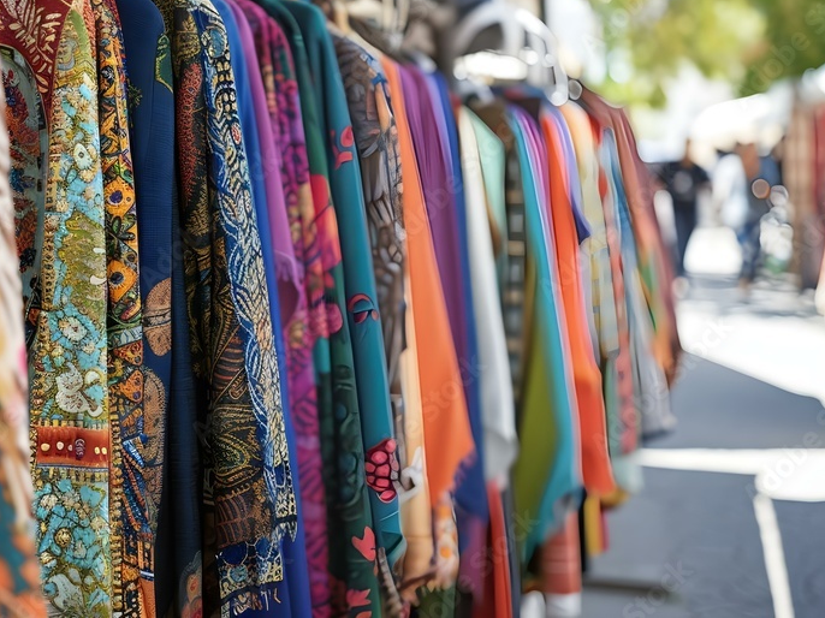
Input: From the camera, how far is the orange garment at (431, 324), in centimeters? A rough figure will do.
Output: Its depth is about 285 cm.
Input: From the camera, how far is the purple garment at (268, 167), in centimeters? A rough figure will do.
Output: Its depth is about 239 cm.
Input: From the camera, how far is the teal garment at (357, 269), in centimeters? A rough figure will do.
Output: Its depth is about 255 cm.
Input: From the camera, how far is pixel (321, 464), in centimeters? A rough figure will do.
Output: Its depth is about 250 cm.
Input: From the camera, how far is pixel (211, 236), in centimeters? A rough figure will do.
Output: Its depth is about 223 cm.
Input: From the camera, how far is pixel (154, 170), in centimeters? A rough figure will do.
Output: Its depth is about 216 cm.
